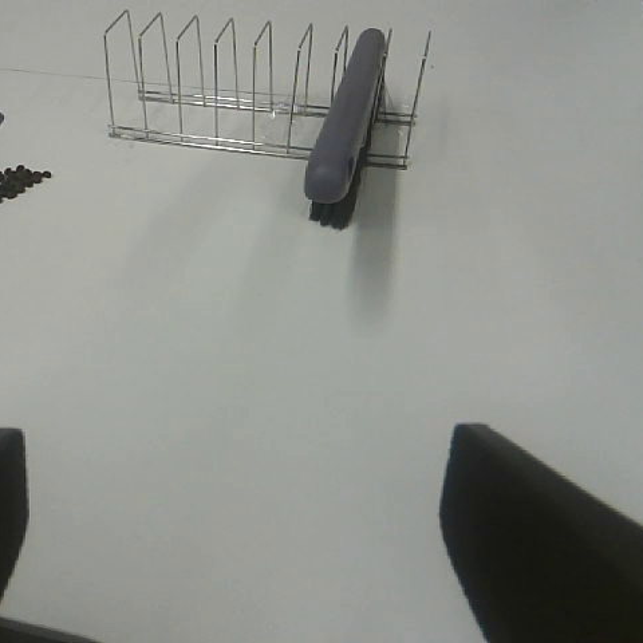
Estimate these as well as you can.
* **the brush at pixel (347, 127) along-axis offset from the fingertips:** 386 millimeters
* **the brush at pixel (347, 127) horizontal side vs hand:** Right
